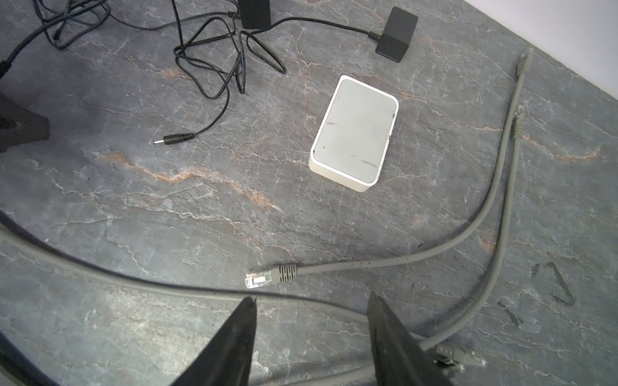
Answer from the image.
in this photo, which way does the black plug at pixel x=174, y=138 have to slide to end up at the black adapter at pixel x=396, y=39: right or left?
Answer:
right
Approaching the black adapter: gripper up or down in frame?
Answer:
up
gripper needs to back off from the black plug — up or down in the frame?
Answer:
down
